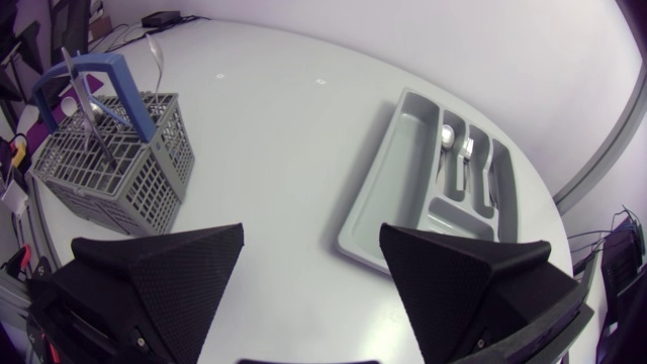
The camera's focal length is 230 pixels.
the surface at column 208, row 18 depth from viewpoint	0.80 m
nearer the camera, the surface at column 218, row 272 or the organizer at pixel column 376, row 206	the surface at column 218, row 272
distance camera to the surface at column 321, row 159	0.35 m
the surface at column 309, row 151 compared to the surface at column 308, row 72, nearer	the surface at column 309, row 151
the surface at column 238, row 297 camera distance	0.21 m
